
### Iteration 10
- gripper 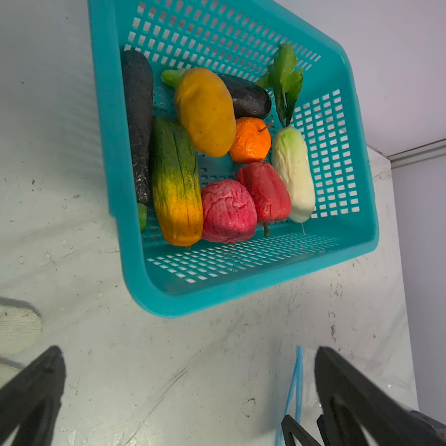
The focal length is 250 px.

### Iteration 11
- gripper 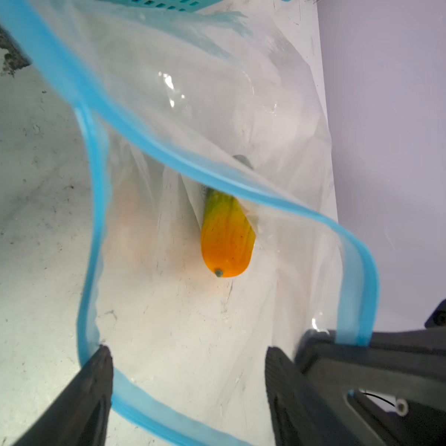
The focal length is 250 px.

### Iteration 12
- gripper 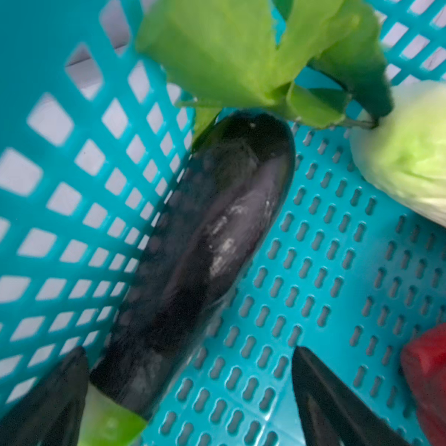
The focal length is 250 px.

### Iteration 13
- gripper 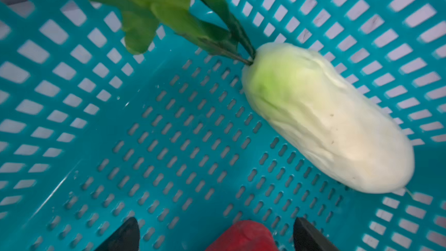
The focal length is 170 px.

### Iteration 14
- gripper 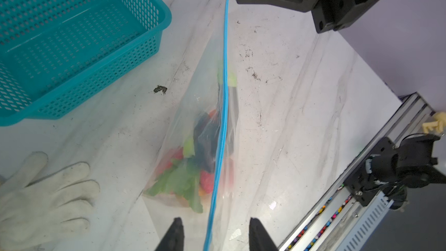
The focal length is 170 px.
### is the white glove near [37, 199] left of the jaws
yes

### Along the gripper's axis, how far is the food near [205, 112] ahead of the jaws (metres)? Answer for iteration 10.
0.207 meters

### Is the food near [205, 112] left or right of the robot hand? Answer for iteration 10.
right

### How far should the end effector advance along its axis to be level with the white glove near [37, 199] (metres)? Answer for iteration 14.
0.178 meters

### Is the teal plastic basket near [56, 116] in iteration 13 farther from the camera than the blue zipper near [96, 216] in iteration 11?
no

